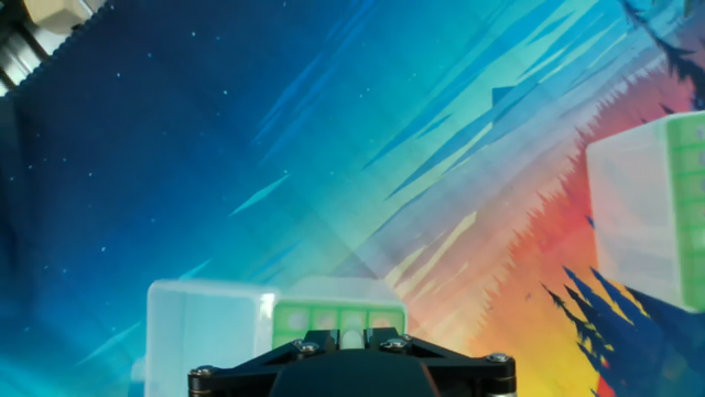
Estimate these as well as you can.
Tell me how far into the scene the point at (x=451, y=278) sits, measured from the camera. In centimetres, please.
Around 44.9 cm.
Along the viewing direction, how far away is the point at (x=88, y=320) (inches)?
Maybe 17.8 in.
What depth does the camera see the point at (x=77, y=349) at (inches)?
Estimated at 17.8 in.
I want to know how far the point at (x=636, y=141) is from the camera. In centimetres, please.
The camera is 35.8 cm from the point at (x=636, y=141).
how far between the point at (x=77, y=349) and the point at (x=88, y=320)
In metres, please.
~0.028 m
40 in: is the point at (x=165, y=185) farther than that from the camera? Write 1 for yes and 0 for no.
0
